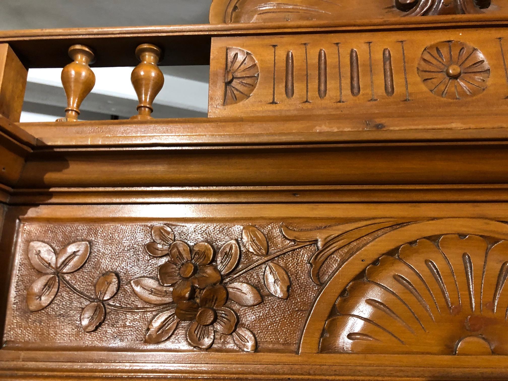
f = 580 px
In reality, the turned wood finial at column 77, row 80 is 2.9 cm wide.
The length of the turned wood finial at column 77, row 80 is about 6.8 cm.
